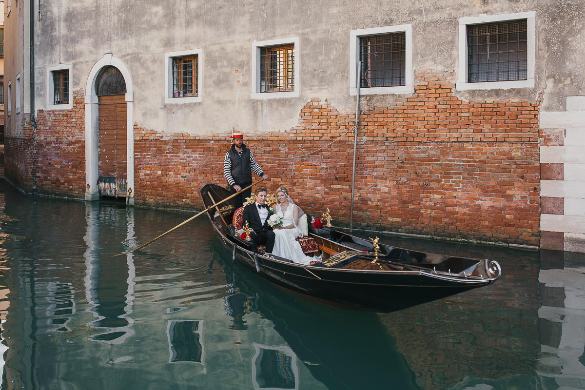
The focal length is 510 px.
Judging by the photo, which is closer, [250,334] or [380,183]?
[250,334]

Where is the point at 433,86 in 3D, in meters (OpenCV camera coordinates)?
(2.23, -1.72, 8.05)

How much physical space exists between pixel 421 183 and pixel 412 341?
170 inches

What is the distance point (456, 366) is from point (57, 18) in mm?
12932

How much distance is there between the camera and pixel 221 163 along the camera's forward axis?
34.2ft

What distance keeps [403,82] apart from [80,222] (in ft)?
21.3

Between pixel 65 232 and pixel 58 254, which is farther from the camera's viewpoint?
pixel 65 232

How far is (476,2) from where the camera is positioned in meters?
7.64

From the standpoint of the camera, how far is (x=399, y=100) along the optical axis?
8.36m

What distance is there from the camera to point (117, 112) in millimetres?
12180

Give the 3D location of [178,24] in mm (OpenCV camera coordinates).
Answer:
(-2446, -3646, 10844)

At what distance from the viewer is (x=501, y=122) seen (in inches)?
297

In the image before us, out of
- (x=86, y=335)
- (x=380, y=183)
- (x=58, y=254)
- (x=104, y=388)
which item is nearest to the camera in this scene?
(x=104, y=388)

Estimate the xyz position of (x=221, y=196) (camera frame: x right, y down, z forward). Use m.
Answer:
(-1.22, 0.02, 8.75)

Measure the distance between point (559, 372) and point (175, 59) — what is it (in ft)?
31.7

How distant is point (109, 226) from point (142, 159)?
267 cm

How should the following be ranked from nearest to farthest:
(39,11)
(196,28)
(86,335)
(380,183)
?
(86,335), (380,183), (196,28), (39,11)

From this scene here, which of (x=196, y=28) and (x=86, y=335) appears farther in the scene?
(x=196, y=28)

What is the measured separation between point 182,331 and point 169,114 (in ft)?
24.4

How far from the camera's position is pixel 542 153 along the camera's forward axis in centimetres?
728

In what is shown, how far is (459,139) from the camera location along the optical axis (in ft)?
25.9

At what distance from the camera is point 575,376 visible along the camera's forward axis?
11.8 feet

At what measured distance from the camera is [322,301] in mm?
5090
